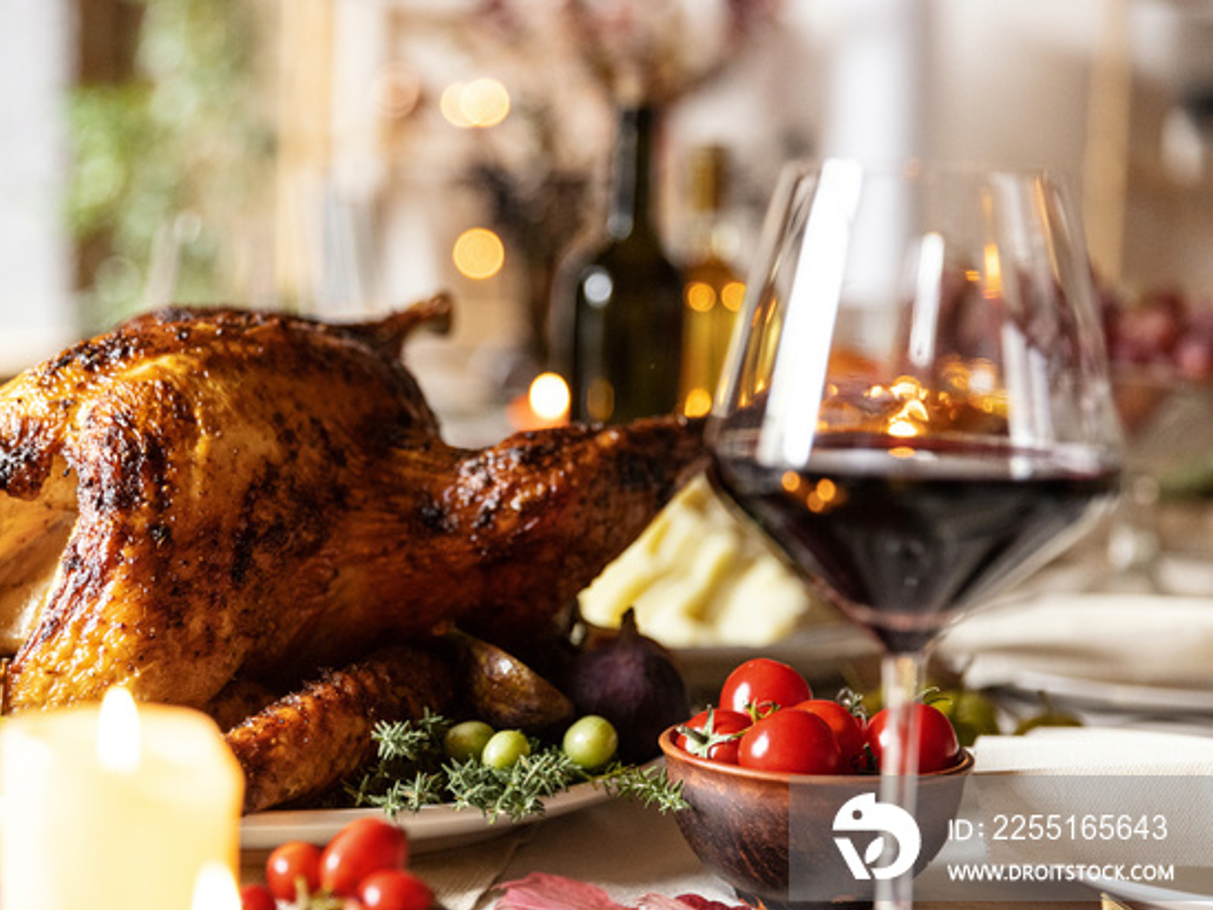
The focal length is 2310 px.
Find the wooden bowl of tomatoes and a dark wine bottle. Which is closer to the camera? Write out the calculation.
Wooden bowl of tomatoes: pixel (805, 794), depth ≈ 70.1 cm
Dark wine bottle: pixel (626, 299), depth ≈ 164.4 cm
Compare the depths: 70.1 < 164.4
Closer: wooden bowl of tomatoes
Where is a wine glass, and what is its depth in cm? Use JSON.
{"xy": [913, 418], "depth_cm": 63.7}
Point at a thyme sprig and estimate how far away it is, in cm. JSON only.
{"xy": [487, 787], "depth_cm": 77.0}
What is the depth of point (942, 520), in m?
0.62
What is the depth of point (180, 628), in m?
0.81
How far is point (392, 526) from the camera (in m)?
0.89
